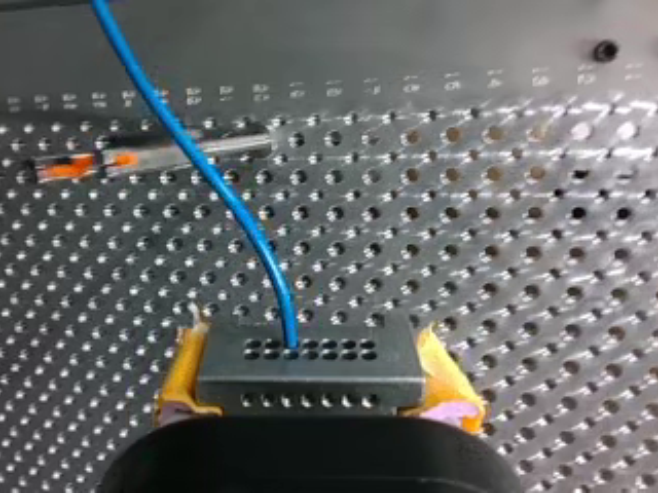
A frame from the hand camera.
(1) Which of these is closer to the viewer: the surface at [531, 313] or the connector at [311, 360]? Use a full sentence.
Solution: Between the surface at [531, 313] and the connector at [311, 360], the one closer to the camera is the connector at [311, 360].
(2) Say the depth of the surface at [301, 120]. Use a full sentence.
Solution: The surface at [301, 120] is at a depth of 33.1 cm.
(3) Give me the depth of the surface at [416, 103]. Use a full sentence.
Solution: The estimated depth of the surface at [416, 103] from the camera is 31.5 cm.
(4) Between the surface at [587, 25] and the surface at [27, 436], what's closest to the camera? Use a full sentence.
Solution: In the comparison between the surface at [587, 25] and the surface at [27, 436], the closer to the camera is the surface at [587, 25].
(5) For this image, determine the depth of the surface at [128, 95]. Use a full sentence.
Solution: The z-distance from the camera to the surface at [128, 95] is 35.2 cm.
